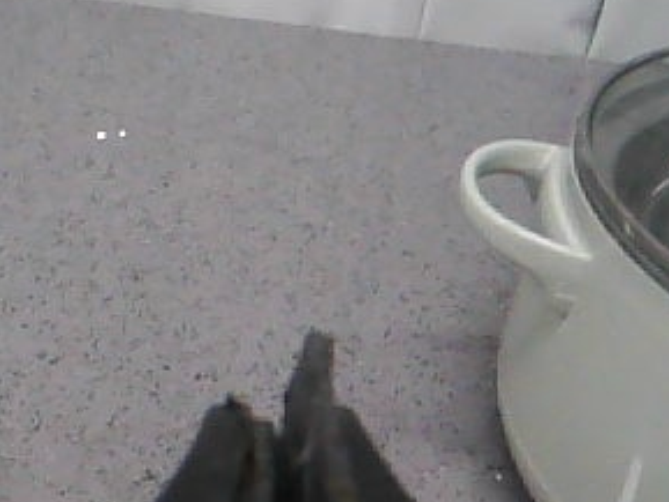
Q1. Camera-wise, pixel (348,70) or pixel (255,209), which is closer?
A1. Pixel (255,209).

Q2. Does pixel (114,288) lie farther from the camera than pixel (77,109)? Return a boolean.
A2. False

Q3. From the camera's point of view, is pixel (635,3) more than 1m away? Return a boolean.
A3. False

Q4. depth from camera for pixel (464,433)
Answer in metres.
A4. 0.456m.

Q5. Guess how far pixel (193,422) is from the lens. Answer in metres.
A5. 0.444m.

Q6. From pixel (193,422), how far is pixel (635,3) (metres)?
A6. 0.460m.

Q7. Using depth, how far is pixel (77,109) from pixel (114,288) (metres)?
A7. 0.169m.

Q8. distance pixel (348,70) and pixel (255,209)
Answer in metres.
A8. 0.181m.

